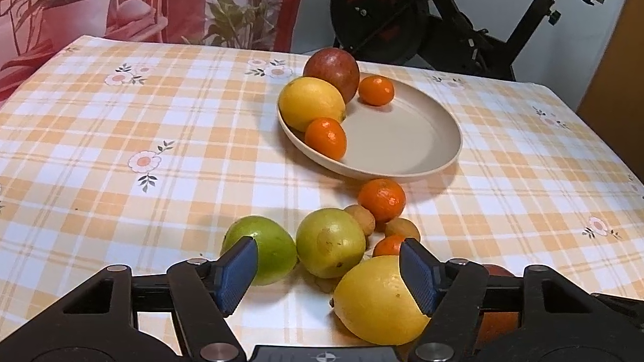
(1) Would a robot that picked up the lemon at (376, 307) and carried it to the large yellow fruit at (305, 99) need to move it farther from the camera or closer to the camera?
Solution: farther
(2) Imagine sliding the beige plate at (406, 139) to where the lemon at (376, 307) is: how far left/right, up/down and forward/back does it go, by the camera's axes? Roughly is fine.
Solution: 6 cm left, 10 cm down and 20 cm back
(3) where is the beige plate at (406, 139) relative to the green fruit at (330, 238) in camera left/right, up/down, forward/back terms? Roughly is fine.
Solution: 8 cm right, 7 cm up and 16 cm forward
(4) With the beige plate at (406, 139) as the goal, is the required motion of the large yellow fruit at (305, 99) to the left or to the right in the image?
Solution: right
(5) Is the large yellow fruit at (305, 99) narrow enough to fit between fingers that open to 4 cm?
Solution: no
(6) Is the width of the green fruit at (330, 238) larger than 2.2 cm?
Solution: yes
(7) As seen in the frame, should the lemon be carried up or down to reach the large yellow fruit at (305, 99)?
Solution: up
